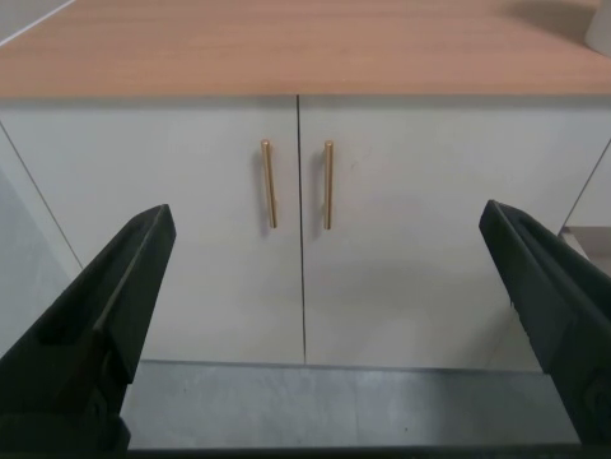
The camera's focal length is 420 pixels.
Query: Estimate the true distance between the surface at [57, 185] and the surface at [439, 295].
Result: Approx. 61.7 centimeters.
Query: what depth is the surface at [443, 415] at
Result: Approx. 93.4 centimeters.
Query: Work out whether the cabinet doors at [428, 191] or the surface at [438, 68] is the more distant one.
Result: The cabinet doors at [428, 191].
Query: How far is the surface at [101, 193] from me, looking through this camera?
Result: Approx. 57.0 centimeters.
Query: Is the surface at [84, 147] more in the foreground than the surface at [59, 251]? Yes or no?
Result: Yes.
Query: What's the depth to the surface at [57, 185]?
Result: Approx. 56.2 centimeters.
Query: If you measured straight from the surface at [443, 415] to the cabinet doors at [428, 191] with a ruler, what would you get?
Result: Approx. 61.6 centimeters.
